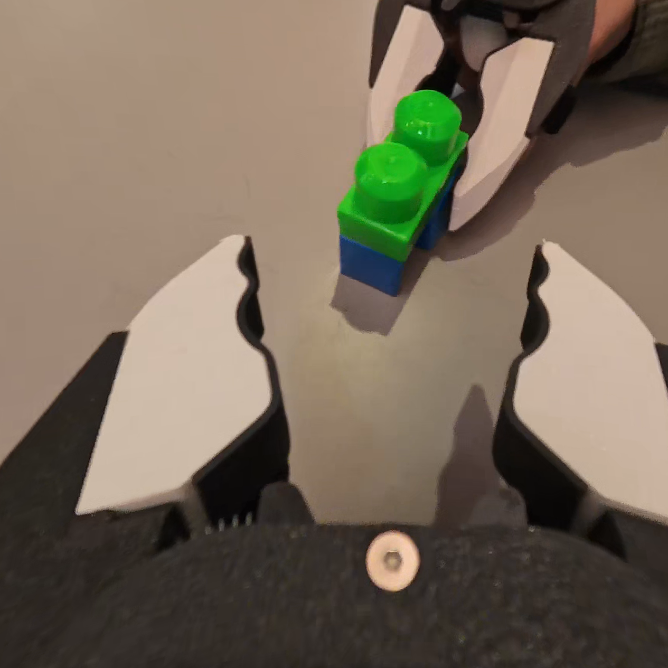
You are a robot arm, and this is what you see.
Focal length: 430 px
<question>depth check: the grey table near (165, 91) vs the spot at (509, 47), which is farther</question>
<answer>Farther: the grey table near (165, 91)</answer>
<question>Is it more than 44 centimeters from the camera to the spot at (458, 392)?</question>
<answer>Nope</answer>
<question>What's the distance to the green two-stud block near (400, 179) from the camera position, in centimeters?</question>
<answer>14.5 centimeters.</answer>
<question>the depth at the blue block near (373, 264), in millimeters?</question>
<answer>I'd say 190 millimeters.</answer>
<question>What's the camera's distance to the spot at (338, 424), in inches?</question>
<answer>I'd estimate 7.6 inches.</answer>
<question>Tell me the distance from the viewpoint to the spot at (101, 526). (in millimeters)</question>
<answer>The depth is 66 millimeters.</answer>
